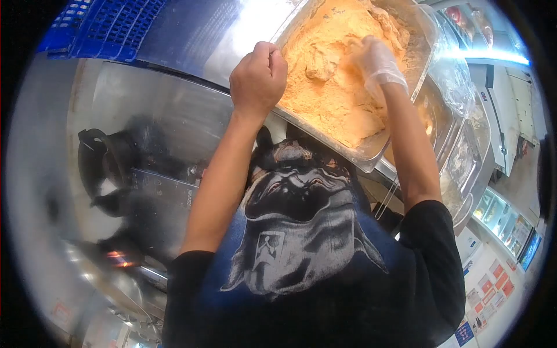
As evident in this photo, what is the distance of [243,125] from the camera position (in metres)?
0.272

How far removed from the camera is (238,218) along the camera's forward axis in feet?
0.853

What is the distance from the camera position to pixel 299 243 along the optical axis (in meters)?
0.138

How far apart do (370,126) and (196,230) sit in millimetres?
422

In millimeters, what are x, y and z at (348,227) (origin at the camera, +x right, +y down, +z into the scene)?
(54, 38, 128)

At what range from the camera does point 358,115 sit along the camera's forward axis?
370 millimetres

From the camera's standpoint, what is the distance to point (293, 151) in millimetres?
372

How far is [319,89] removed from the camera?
1.302 feet

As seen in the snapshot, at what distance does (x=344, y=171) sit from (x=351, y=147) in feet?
0.264

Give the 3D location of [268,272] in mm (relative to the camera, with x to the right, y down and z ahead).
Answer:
(-7, 70, 120)

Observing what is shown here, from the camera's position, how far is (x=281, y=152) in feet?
1.253

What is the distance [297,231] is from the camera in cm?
15.4

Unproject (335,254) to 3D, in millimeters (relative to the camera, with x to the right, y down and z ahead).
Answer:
(36, 49, 103)

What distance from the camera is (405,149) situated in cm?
26.8
